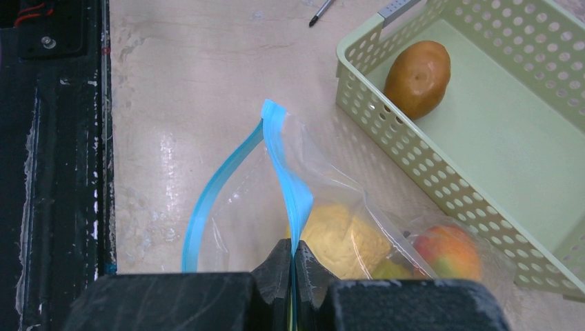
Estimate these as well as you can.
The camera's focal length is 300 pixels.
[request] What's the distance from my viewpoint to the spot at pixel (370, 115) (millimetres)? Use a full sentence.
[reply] Measured from the camera, the spot at pixel (370, 115) is 294 mm away.
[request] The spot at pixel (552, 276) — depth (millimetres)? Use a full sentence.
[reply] The range from the camera to the spot at pixel (552, 276) is 226 mm.
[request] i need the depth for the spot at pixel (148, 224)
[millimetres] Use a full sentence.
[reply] The spot at pixel (148, 224) appears at a camera distance of 296 mm.
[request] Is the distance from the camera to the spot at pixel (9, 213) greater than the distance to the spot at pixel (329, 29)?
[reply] No
